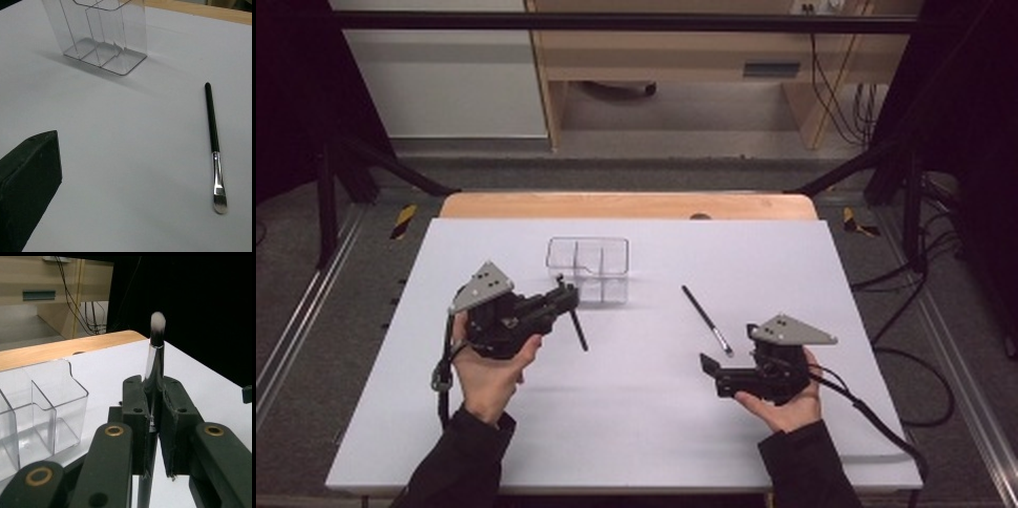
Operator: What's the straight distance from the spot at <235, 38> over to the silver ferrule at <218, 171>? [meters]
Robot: Looks like 0.236 m.
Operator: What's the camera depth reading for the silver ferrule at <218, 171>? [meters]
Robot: The camera is 0.193 m from the silver ferrule at <218, 171>.
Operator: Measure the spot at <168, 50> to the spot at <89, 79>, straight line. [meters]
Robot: Straight line: 0.122 m.
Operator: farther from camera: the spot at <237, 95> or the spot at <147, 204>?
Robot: Looks like the spot at <237, 95>.
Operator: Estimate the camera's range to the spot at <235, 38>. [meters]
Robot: 0.331 m or so.
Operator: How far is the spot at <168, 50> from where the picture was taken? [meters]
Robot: Roughly 0.331 m.
